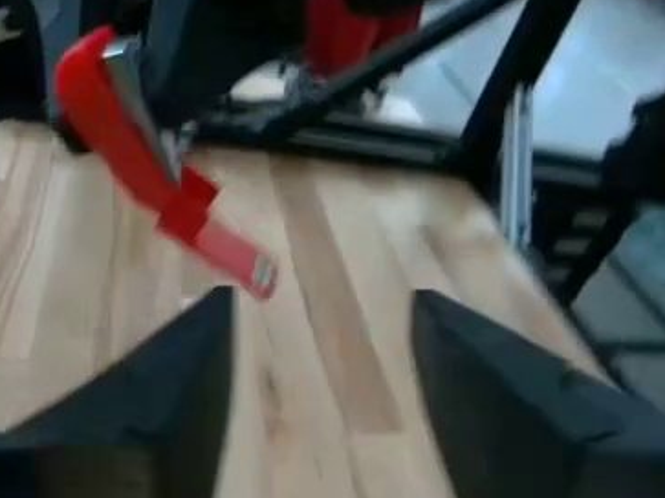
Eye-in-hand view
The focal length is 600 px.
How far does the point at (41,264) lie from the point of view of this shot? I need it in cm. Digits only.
37.6
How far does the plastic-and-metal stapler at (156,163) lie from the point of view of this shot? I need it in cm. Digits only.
12.7
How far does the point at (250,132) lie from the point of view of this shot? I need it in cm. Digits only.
56.2
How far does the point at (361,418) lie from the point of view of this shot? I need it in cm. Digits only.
37.0
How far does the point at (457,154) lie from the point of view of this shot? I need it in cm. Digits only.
65.0
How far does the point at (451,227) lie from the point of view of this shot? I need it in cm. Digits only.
58.1
